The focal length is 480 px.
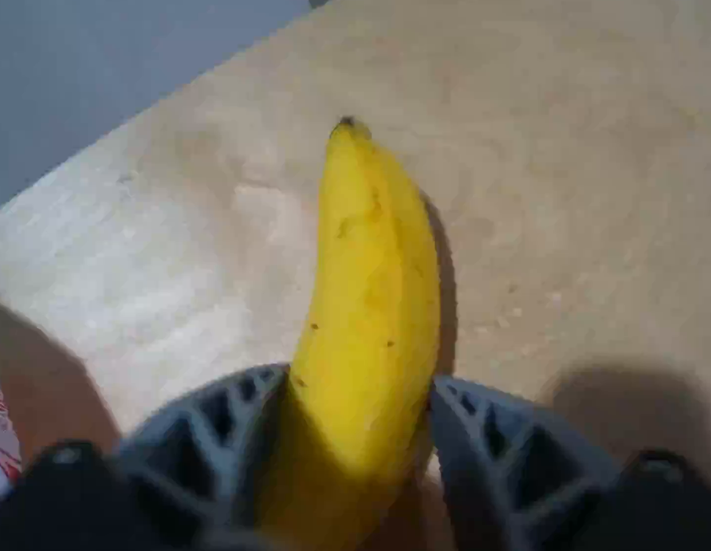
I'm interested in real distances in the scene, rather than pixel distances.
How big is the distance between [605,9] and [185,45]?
112.3 cm

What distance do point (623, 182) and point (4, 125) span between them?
1451 mm

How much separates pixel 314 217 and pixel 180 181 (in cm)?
7.9

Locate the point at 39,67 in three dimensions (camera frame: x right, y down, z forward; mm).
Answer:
(-804, -516, 1100)

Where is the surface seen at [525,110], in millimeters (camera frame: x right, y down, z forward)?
(68, -65, 183)

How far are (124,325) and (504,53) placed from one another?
198 mm

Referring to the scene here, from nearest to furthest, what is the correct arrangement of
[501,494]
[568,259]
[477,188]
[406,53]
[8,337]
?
[501,494] → [568,259] → [477,188] → [8,337] → [406,53]

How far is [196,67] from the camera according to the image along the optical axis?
114.6 cm

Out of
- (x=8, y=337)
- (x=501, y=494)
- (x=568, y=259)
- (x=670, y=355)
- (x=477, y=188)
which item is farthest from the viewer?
(x=8, y=337)

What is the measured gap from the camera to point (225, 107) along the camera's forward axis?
24.5cm

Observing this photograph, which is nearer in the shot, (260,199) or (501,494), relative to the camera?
(501,494)

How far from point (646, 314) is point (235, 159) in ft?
0.573

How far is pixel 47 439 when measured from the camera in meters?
0.159

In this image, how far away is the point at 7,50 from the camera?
1.032 meters

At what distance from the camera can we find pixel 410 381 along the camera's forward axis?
105mm

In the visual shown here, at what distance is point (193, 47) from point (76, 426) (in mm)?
1167

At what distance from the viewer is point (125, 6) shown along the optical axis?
0.984m

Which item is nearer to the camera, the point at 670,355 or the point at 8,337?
the point at 670,355

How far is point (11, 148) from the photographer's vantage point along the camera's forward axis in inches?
46.33

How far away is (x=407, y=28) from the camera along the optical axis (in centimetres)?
24.0

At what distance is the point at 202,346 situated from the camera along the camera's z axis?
0.536 feet

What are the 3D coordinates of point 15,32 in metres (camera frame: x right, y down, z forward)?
(-0.829, -0.579, 1.019)
